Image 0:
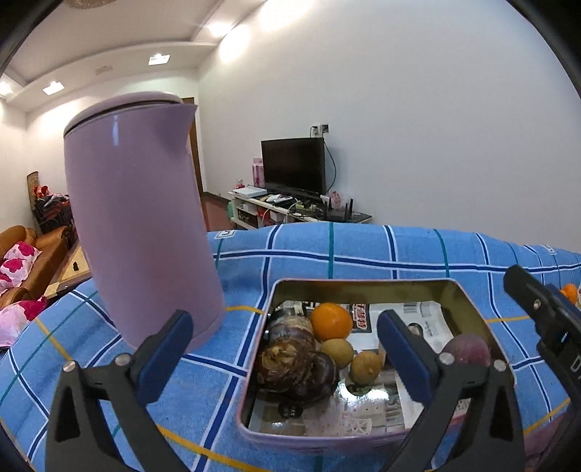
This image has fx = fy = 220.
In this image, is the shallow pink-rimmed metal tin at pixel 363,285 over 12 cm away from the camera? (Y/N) Y.
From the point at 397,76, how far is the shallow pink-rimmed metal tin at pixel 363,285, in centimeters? 147.5 cm.
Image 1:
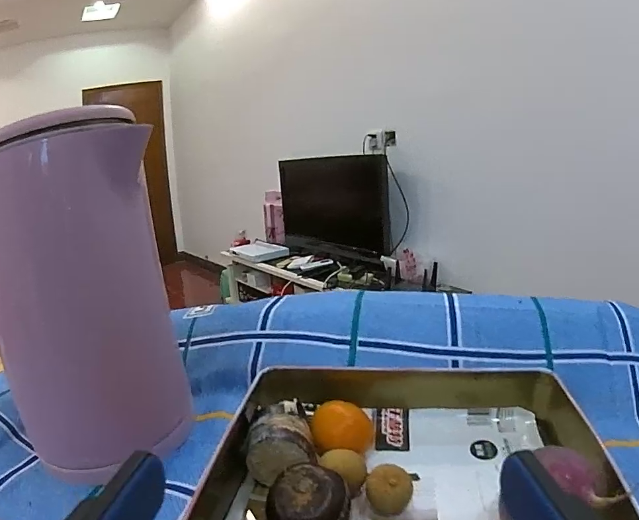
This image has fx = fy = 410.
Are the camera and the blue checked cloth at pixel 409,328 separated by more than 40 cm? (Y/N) N.
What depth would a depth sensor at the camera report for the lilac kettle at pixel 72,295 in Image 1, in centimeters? 19.7 cm.
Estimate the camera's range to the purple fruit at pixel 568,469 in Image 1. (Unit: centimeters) 14.0 cm.
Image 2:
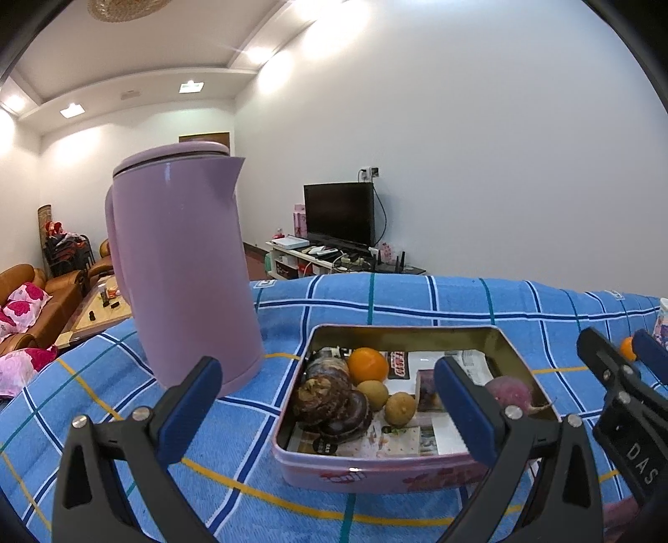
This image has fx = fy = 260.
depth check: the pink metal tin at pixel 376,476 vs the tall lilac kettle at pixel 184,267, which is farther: The tall lilac kettle.
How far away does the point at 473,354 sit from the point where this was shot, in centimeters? 24.8 cm.
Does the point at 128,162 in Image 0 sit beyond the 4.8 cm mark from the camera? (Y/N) Y.
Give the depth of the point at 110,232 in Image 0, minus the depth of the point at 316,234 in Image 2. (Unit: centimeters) -207.2 cm.
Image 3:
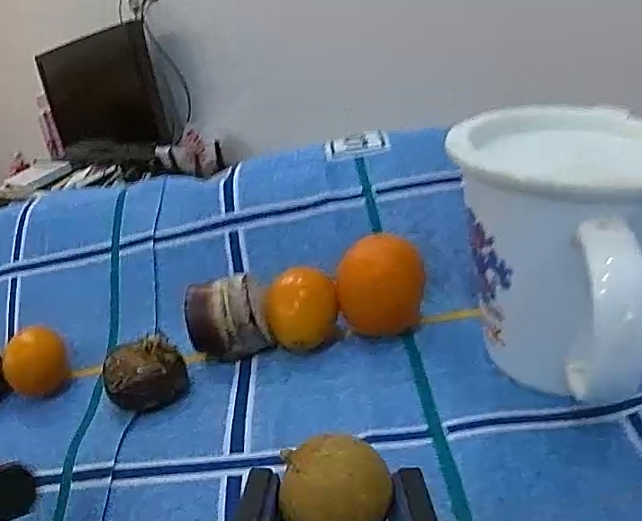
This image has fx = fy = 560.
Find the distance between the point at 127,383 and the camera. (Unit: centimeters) 23.4 cm.
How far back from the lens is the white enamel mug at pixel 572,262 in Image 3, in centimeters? 17.3 cm.
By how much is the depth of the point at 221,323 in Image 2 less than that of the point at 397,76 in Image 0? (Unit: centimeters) 73.1 cm.
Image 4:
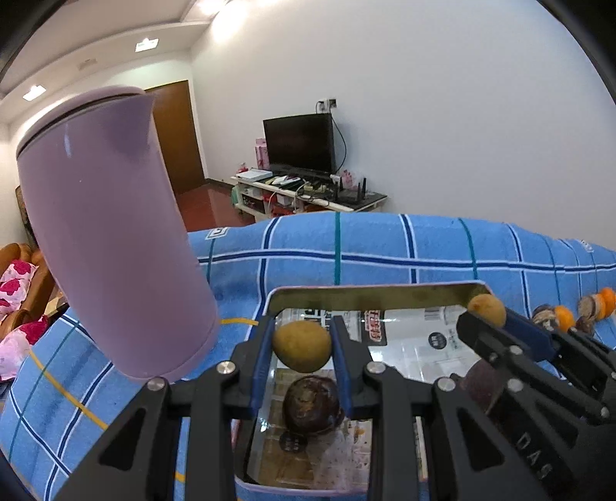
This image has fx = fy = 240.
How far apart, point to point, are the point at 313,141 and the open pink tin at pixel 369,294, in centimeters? 163.0 cm.
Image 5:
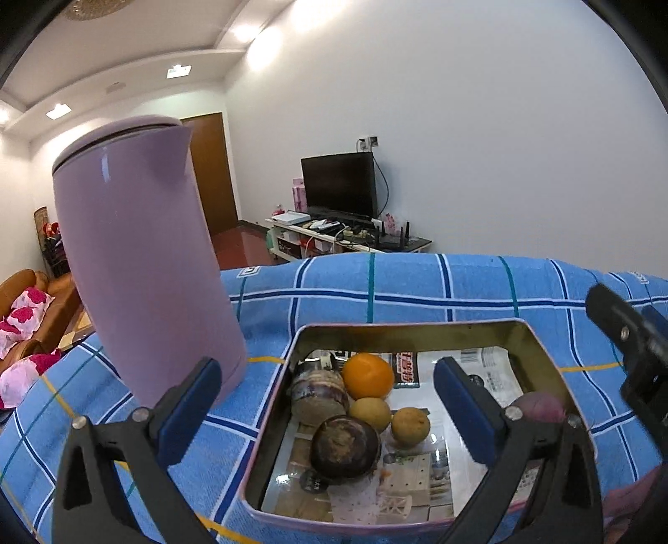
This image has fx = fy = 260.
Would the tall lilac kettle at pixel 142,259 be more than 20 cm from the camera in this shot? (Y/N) N.
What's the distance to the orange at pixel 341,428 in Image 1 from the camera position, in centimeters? 22.2 cm.
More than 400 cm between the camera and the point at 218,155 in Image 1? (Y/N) N.
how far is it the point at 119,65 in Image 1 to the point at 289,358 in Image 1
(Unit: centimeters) 459.5 cm.
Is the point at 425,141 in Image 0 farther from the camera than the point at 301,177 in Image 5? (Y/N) N.
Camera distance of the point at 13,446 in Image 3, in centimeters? 22.7 cm.
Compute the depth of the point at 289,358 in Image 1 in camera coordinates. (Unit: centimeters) 30.9 cm.
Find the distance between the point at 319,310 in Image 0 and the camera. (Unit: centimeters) 19.3 cm.
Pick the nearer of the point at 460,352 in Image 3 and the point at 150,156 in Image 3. The point at 460,352 in Image 3.
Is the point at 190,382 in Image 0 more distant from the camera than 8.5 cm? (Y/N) Y.
